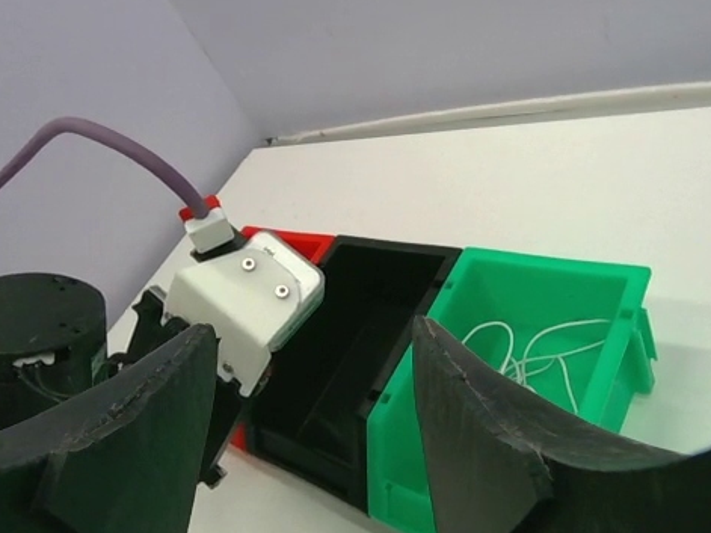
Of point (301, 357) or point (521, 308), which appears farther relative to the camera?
point (301, 357)

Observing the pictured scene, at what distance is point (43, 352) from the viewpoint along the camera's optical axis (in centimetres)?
19.2

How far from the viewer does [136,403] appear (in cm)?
9.2

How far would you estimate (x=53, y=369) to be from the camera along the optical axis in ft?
0.644

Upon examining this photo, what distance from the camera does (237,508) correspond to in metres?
0.441

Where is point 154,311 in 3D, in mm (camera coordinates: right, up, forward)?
(-102, -23, 298)

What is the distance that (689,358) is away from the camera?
0.367m

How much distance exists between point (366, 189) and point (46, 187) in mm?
361

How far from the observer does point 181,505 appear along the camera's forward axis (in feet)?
0.373

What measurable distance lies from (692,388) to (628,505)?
35.9 cm

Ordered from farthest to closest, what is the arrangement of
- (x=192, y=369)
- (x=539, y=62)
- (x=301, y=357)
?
(x=539, y=62)
(x=301, y=357)
(x=192, y=369)

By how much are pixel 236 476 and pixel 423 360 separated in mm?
377

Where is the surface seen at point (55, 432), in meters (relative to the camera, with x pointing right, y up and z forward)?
(-0.041, -0.023, 0.080)

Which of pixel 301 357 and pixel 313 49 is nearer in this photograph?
pixel 301 357

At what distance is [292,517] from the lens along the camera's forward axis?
415 millimetres

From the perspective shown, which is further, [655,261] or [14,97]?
[14,97]

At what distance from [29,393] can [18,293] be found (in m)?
0.040

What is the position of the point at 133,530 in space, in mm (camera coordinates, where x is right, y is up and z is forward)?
(-33, -39, 87)

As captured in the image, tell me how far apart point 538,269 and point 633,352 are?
76 mm

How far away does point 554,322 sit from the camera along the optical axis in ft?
1.320

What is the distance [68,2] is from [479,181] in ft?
1.647

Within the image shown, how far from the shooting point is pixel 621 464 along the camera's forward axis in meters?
0.063

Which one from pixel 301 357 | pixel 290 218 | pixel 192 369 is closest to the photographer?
pixel 192 369
